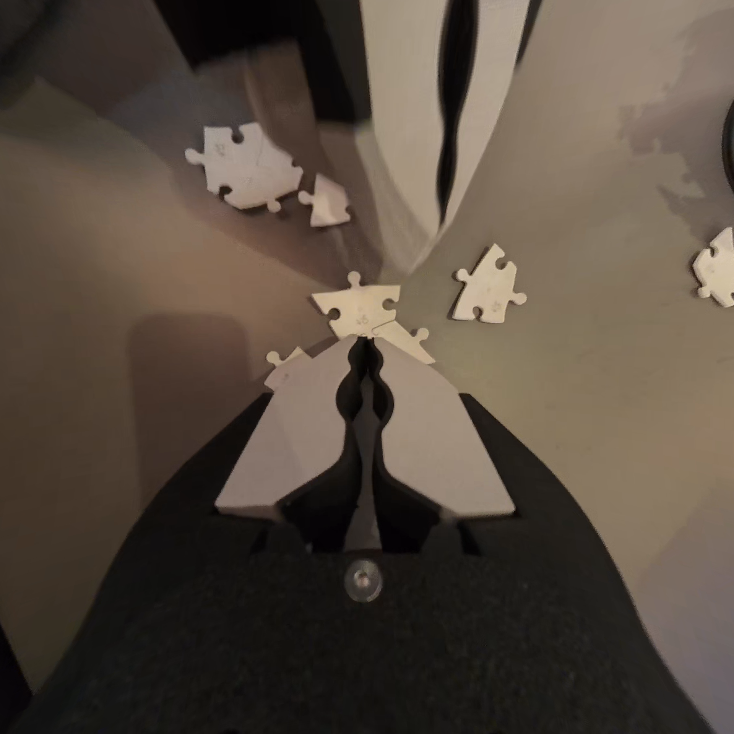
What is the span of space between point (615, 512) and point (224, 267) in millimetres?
225

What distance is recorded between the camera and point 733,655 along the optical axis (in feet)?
0.519

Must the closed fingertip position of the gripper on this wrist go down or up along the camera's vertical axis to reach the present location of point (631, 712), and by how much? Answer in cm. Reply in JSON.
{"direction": "down", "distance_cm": 5.2}

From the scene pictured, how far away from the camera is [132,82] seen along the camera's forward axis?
139 mm

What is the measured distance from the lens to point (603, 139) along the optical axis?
0.155 meters

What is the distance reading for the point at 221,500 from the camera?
0.064m

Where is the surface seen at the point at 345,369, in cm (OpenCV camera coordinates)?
(-0.7, 0.1, 10.5)

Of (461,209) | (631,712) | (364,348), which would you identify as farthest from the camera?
(461,209)

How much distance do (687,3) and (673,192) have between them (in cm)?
9.7

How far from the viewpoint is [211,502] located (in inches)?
2.52

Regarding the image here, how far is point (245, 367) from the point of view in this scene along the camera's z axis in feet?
0.468

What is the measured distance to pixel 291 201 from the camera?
0.145 metres

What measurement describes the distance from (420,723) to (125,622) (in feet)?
0.147

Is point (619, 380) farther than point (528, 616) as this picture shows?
Yes

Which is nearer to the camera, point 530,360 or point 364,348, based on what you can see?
point 364,348

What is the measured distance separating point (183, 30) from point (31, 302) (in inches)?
5.50

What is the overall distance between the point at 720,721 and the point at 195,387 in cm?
31.1

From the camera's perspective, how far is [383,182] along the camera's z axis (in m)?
0.072

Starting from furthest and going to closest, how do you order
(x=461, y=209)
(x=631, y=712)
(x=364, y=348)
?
(x=461, y=209) > (x=364, y=348) > (x=631, y=712)

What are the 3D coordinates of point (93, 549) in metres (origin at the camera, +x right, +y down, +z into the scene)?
(-0.122, 0.081, 0.137)

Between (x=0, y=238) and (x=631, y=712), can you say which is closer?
(x=631, y=712)

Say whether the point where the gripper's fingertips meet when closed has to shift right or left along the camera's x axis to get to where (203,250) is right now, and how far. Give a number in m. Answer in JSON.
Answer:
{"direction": "left", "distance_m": 0.075}

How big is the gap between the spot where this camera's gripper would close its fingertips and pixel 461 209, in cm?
8.2

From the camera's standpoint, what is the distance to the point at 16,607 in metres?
0.135

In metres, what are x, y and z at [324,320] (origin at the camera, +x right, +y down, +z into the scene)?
(-0.020, -0.022, 0.145)

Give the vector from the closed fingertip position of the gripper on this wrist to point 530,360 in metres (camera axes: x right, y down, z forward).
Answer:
(0.081, 0.007, 0.009)

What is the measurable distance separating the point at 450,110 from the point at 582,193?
0.118 metres
